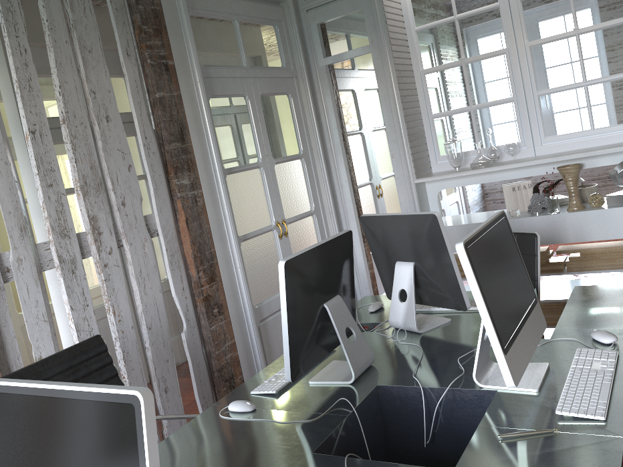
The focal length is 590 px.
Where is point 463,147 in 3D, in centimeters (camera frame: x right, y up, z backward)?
(109, 62, -423)

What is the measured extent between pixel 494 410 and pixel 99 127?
2.08 m

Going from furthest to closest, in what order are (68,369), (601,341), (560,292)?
(560,292), (68,369), (601,341)

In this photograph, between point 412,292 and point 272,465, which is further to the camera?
point 412,292

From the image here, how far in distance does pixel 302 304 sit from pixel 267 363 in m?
1.78

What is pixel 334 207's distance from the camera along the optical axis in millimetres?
4355

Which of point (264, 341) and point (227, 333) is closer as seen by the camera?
point (227, 333)

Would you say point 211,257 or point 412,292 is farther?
point 211,257

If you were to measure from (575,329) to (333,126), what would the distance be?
259 centimetres

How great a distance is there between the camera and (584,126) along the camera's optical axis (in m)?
3.80

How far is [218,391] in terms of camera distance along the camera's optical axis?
10.6 feet

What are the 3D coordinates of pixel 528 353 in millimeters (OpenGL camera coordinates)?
(641, -354, -1778)

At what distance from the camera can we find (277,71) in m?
4.00

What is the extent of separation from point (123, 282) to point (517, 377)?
1.84 m

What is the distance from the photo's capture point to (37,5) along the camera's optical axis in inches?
161

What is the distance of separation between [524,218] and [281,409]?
7.92 ft

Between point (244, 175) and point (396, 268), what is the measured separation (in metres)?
1.45

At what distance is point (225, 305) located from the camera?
3.29 meters

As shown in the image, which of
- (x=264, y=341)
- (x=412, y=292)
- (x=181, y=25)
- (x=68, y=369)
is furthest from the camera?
(x=264, y=341)

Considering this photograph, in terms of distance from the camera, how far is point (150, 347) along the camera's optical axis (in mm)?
2876

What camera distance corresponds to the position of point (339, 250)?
2.18m

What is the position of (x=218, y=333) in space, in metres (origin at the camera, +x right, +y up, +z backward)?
(-0.50, -0.54, -3.22)

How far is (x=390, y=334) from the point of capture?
2.48 metres
